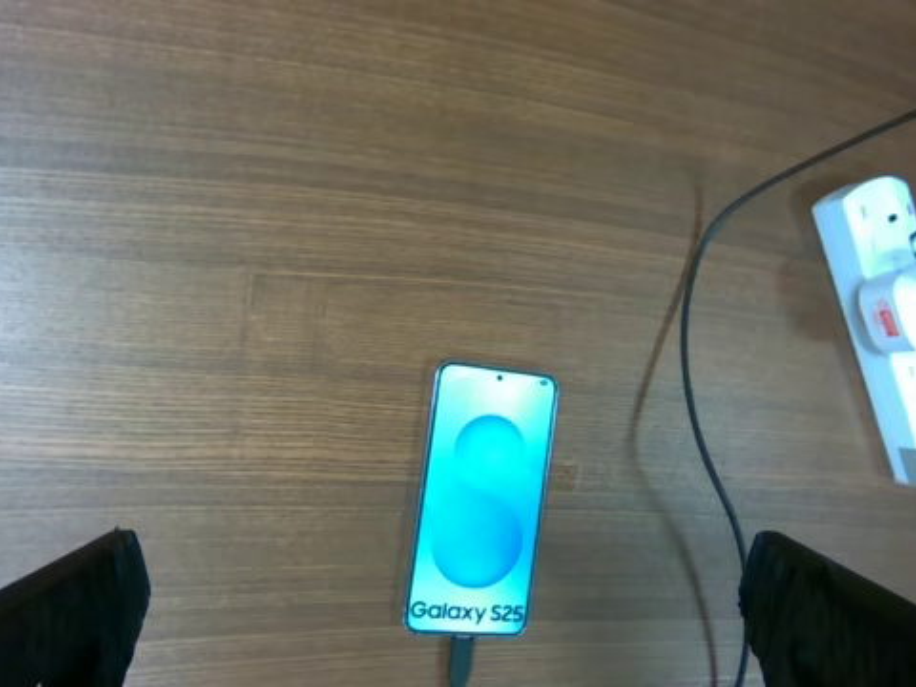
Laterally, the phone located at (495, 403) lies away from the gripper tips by 2.4 cm right.
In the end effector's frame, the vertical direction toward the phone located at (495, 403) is down.
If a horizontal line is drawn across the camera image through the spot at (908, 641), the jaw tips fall above it.
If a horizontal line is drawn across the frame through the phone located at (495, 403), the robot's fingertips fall below it.
